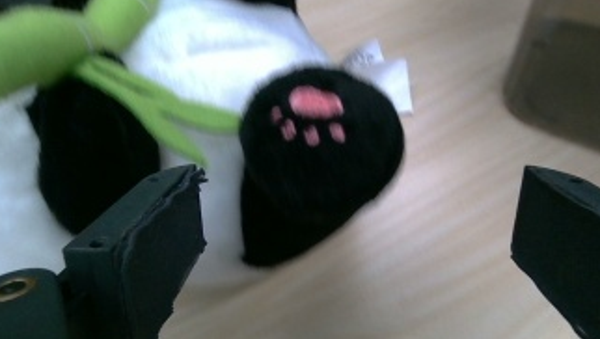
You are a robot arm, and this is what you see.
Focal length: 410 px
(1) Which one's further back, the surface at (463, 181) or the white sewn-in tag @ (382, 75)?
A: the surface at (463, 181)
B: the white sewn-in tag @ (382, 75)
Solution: B
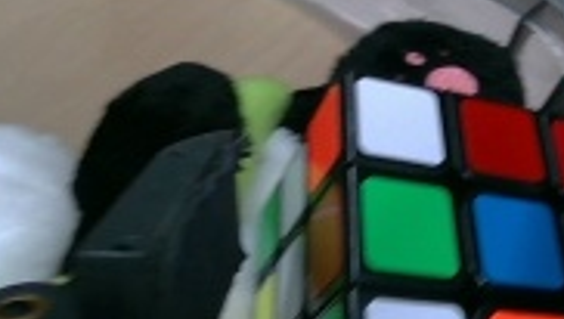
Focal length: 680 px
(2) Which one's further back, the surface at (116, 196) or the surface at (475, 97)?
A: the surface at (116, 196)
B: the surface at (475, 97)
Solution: A
